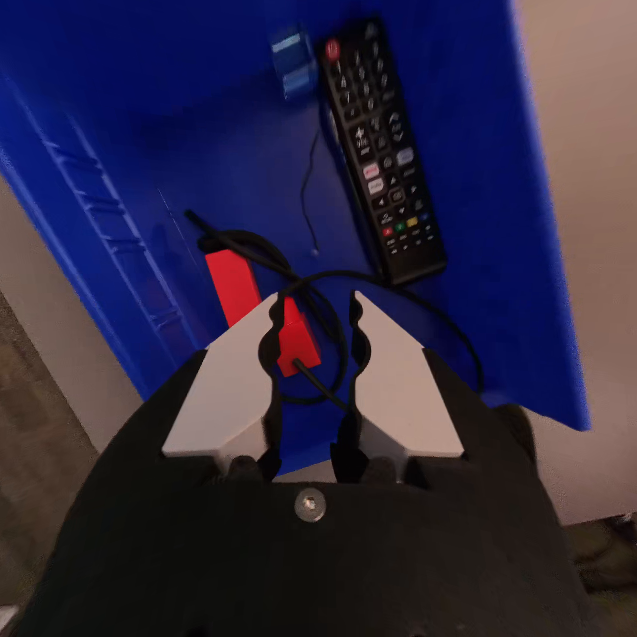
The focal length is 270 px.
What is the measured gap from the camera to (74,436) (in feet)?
3.654

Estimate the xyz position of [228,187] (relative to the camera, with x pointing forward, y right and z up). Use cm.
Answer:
(20.4, -6.9, 10.0)

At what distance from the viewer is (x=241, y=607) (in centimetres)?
3.9

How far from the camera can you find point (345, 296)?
22.3 cm

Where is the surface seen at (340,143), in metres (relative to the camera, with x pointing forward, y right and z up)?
(0.184, 0.015, 0.120)

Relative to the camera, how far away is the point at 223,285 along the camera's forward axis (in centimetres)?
20.5

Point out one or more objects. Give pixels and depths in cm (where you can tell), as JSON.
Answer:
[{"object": "blue tape roll", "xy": [293, 65], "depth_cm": 17.1}, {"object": "blue bin", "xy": [138, 120], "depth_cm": 18.6}, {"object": "red block", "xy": [234, 282], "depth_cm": 20.4}, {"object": "black cord", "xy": [448, 320]}, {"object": "black remote", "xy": [383, 155], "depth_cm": 17.8}]

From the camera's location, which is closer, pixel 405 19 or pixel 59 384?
pixel 405 19

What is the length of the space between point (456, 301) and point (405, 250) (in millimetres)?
57

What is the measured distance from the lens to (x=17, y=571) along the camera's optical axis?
133.2 cm

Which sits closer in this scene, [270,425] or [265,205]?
[270,425]

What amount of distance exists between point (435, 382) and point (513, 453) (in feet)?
0.079

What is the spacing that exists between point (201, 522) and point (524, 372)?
190 mm

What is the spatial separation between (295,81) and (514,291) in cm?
18.6

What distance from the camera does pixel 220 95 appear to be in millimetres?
189

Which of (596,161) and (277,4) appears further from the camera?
(596,161)

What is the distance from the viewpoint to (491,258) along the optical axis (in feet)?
0.505

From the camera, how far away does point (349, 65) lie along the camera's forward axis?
16.6 cm
